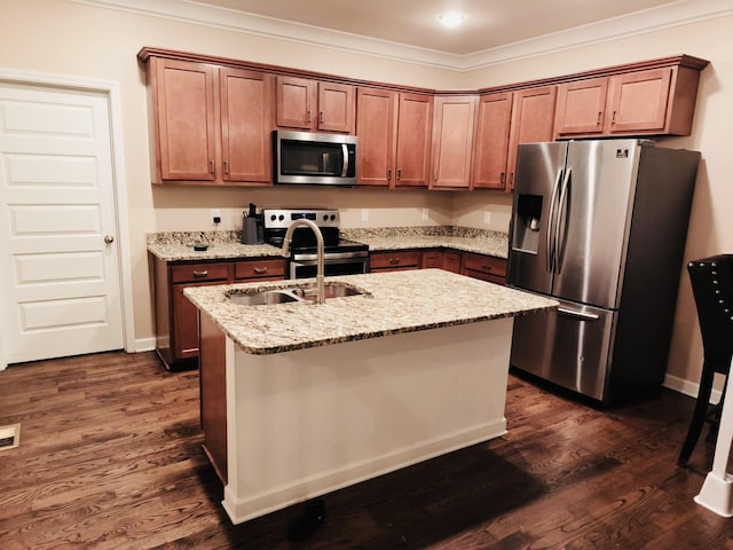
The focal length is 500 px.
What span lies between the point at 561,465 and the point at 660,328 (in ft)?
4.94

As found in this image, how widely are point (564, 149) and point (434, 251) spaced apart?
5.48ft

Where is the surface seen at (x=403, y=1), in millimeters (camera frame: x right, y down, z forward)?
(270, -1978, 3619)

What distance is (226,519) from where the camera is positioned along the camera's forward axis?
6.99 feet

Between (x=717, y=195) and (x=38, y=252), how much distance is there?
481cm

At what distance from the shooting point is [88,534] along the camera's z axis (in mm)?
2018

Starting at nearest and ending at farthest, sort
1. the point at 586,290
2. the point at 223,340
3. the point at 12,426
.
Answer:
the point at 223,340, the point at 12,426, the point at 586,290

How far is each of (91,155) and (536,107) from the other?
352cm

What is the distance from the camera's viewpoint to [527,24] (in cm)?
406

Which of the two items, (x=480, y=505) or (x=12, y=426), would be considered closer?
(x=480, y=505)

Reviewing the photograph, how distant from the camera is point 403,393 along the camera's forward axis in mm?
2436

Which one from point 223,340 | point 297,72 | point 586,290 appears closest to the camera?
point 223,340

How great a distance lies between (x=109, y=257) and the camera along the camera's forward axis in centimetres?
395

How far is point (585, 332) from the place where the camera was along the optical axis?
338 cm

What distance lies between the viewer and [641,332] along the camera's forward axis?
3408 mm

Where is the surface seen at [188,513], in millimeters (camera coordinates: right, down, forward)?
(-771, 1033, 2162)

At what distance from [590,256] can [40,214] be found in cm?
389

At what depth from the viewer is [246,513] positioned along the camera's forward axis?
6.97 ft

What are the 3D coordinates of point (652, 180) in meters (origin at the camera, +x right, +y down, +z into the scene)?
(1.79, -0.59, 3.13)

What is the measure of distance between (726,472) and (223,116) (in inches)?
150

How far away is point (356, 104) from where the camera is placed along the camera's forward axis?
4430mm

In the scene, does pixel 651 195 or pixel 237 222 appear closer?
pixel 651 195

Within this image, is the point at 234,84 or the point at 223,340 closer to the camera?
the point at 223,340
